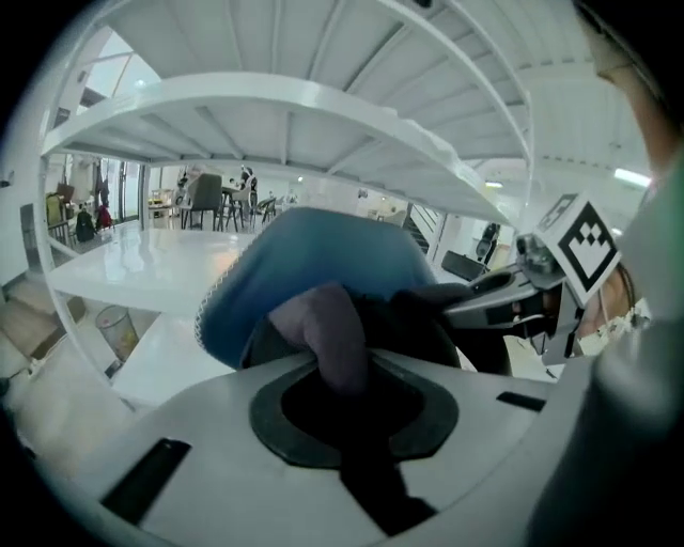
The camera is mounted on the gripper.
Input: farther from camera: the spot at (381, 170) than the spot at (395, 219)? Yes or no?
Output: No
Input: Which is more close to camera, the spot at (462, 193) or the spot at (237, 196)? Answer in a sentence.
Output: From the camera's viewpoint, the closer of the spot at (462, 193) and the spot at (237, 196) is the spot at (462, 193).
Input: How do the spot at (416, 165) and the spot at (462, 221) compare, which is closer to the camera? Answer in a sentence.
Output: In this photo, of the spot at (416, 165) and the spot at (462, 221), the one closer to the camera is the spot at (416, 165).
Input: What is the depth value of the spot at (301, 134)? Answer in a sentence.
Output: Measured from the camera, the spot at (301, 134) is 387 mm away.
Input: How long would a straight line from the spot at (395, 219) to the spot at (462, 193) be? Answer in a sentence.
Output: The direct distance between the spot at (395, 219) and the spot at (462, 193) works out to 2423 mm.
